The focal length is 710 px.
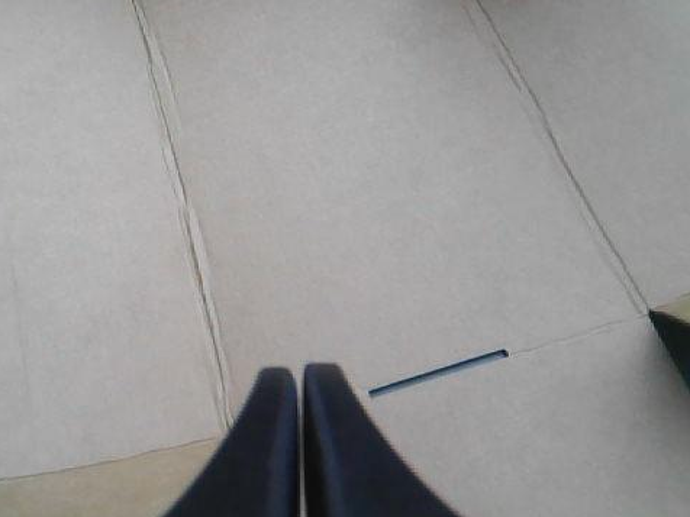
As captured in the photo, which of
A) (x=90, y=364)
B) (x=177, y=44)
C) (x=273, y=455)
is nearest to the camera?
(x=273, y=455)

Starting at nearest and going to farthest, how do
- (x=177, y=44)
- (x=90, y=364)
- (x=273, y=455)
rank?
1. (x=273, y=455)
2. (x=90, y=364)
3. (x=177, y=44)

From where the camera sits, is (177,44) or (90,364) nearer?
(90,364)

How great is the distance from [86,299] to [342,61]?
0.173 meters

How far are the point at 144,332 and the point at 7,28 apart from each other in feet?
0.604

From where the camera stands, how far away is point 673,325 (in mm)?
297

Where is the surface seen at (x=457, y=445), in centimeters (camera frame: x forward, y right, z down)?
(28.2, 4.2, 7.1)

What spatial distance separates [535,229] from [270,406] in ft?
0.784

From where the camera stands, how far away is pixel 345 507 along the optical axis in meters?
0.077

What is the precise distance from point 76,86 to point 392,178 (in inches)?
6.56

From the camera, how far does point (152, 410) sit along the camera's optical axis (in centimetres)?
27.9

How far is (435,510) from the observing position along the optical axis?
77 millimetres

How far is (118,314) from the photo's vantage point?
0.295 meters

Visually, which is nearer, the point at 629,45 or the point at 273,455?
the point at 273,455

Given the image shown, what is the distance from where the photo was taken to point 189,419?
0.284 m

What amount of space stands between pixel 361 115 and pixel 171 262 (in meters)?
0.116

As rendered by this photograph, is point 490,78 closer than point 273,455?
No

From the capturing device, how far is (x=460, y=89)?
35.1cm

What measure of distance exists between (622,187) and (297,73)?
0.532 ft

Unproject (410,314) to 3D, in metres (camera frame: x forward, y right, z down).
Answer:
(0.305, 0.027, 0.024)

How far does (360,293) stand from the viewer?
31.0 cm

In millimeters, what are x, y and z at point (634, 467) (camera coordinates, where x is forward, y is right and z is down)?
(277, 105, 76)

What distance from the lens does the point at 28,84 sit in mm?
342
